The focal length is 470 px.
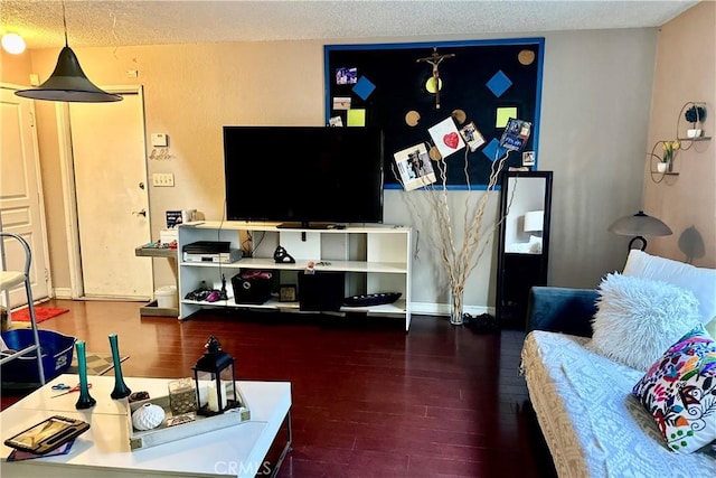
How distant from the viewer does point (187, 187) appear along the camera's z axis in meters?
4.32

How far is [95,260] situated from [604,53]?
15.9 feet

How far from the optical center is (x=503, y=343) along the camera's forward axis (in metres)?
3.54

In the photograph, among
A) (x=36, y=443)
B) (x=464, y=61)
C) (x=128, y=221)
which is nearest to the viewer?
(x=36, y=443)

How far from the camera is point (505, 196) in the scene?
384cm

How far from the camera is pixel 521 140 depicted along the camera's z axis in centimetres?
379

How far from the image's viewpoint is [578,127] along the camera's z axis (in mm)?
3729

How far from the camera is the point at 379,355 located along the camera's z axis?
10.8ft

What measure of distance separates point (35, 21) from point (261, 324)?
2.85m

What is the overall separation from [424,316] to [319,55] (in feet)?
7.83

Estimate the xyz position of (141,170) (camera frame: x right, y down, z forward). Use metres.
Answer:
(-2.01, -0.63, 4.41)

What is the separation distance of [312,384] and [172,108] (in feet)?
9.29

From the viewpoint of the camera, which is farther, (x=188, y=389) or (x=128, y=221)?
(x=128, y=221)

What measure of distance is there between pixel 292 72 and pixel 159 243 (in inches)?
74.7

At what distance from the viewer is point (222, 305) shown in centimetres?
401

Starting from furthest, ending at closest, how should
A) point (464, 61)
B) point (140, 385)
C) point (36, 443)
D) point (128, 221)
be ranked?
1. point (128, 221)
2. point (464, 61)
3. point (140, 385)
4. point (36, 443)

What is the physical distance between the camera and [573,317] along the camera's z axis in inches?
102

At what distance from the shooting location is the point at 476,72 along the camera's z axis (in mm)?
3771

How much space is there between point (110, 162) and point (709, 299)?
4.65m

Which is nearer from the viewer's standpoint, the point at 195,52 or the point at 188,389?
the point at 188,389

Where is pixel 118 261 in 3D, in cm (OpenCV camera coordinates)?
(-233, 22, 460)

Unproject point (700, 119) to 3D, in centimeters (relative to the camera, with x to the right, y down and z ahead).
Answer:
(207, -72, 287)
